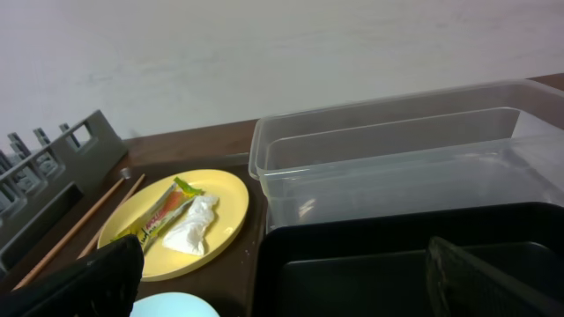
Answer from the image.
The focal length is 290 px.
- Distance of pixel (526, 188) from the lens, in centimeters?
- about 26.3 cm
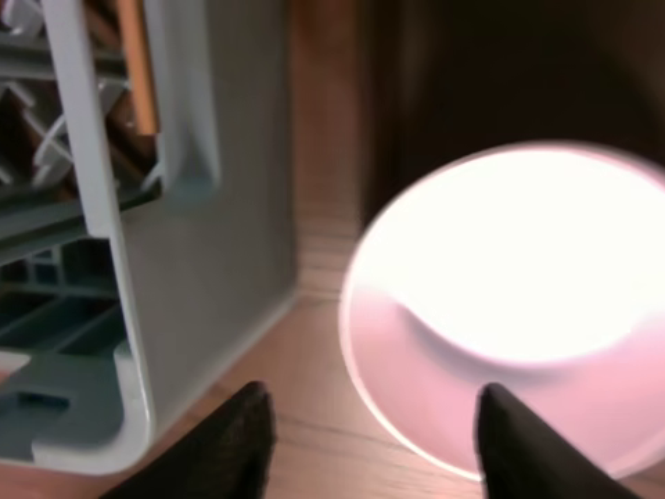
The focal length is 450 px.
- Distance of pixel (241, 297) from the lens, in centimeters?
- about 15.9 cm
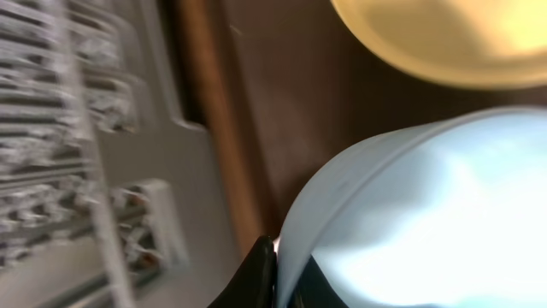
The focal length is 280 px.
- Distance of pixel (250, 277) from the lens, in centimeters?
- about 6.5 cm
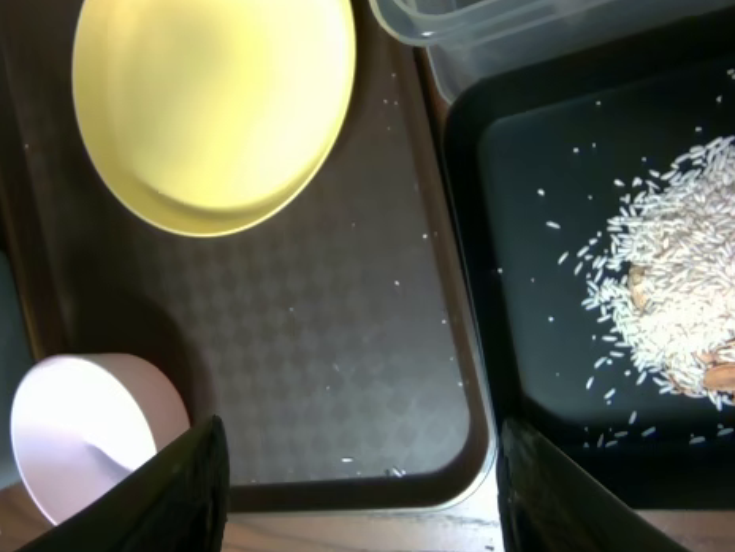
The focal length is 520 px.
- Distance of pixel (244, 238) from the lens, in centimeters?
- about 30.3 cm
